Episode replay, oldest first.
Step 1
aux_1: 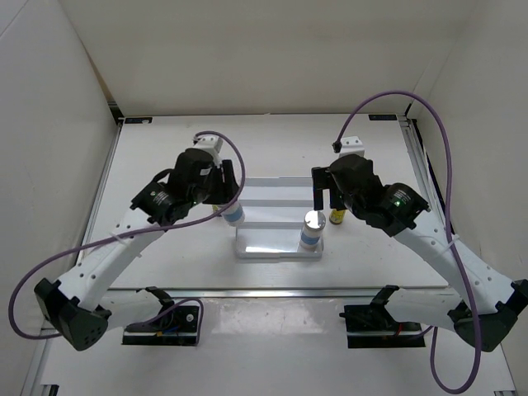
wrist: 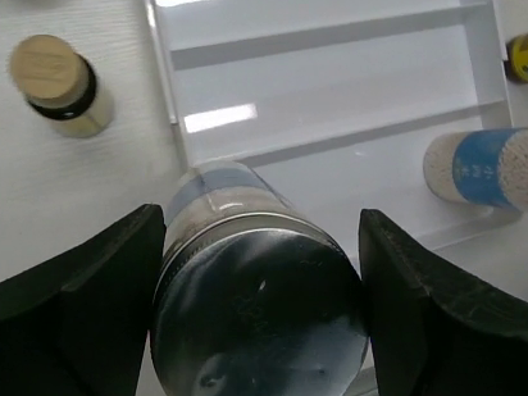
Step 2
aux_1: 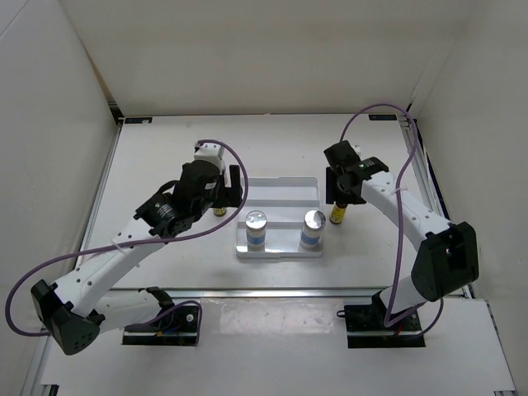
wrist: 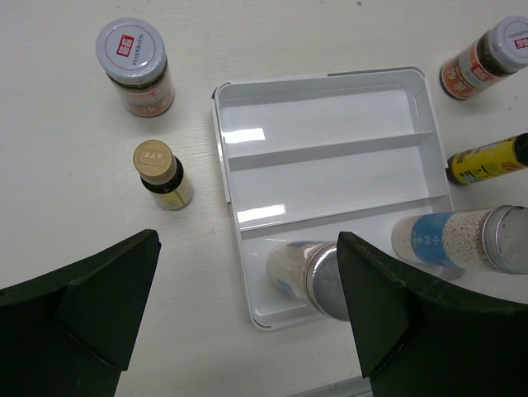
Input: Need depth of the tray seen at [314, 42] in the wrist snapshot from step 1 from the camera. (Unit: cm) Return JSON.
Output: {"answer_cm": 38.7}
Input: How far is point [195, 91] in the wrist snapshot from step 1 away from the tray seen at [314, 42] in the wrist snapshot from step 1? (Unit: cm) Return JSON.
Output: {"answer_cm": 10.2}
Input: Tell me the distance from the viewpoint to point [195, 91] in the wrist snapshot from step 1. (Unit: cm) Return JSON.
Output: {"answer_cm": 36.7}
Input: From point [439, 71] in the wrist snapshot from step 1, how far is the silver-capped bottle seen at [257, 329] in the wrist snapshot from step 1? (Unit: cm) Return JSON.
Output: {"answer_cm": 36.3}
